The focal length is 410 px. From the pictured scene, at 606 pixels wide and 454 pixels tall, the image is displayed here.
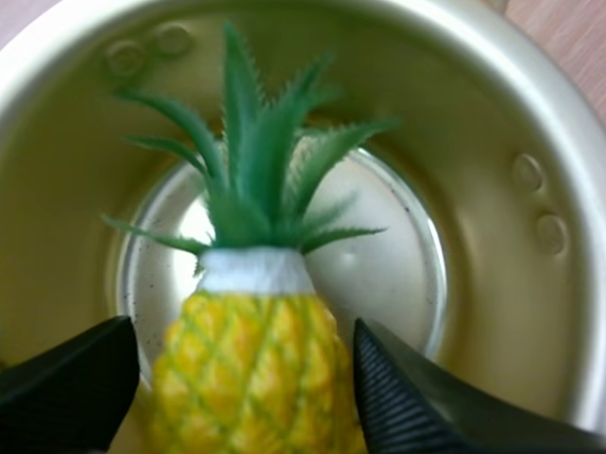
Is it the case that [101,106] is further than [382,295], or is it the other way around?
[382,295]

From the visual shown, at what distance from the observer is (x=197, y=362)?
0.298 ft

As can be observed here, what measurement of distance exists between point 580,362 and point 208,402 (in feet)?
0.250

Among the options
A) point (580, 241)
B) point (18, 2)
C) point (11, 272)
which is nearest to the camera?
point (580, 241)

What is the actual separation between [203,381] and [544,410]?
7.3 centimetres

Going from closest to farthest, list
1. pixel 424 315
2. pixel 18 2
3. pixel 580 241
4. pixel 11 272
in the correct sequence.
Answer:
pixel 580 241 → pixel 11 272 → pixel 424 315 → pixel 18 2

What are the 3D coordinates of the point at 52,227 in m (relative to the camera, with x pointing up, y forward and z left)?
(0.000, 0.121, 0.076)

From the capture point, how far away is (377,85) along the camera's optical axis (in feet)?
0.363

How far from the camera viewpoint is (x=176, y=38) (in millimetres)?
104

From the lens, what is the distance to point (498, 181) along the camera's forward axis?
10.3 cm

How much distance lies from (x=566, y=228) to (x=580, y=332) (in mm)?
21

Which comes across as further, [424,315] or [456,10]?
[424,315]

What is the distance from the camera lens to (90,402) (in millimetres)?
93

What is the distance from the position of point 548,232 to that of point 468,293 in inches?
1.60

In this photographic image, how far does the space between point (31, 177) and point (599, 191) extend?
13.4cm

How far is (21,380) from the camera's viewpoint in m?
0.074

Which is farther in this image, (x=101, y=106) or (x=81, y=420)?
(x=101, y=106)

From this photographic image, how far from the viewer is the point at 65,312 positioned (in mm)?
130

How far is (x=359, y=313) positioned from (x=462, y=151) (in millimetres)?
64

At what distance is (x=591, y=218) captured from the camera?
3.10 inches

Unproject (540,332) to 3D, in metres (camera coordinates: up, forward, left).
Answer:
(-0.024, 0.095, -0.054)

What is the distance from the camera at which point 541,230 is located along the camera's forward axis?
9.4 centimetres

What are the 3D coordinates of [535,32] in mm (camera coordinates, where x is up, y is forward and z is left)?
(75, 158, -89)
